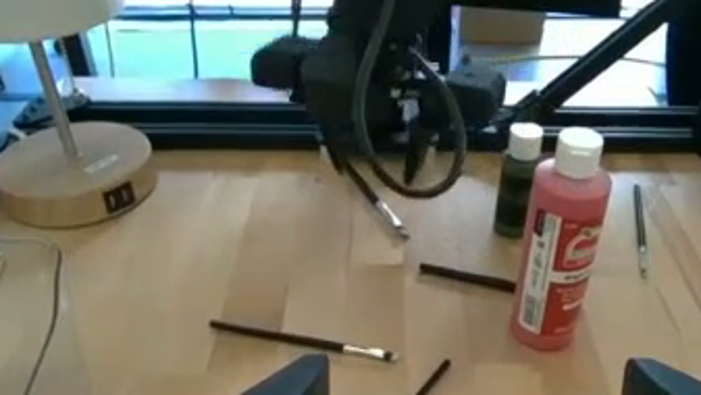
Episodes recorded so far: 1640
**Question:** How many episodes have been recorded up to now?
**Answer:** So far, 1640 episodes have been recorded.

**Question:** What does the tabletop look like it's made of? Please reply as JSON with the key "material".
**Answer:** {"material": "wood"}

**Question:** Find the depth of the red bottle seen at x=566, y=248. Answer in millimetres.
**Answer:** 423 millimeters.

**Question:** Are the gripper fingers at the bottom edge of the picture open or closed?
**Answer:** The gripper looks open, with a wide gap between its fingers.

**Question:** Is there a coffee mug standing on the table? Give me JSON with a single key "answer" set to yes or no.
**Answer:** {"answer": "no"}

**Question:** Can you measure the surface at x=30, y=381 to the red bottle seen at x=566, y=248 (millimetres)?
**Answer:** 374 millimeters.

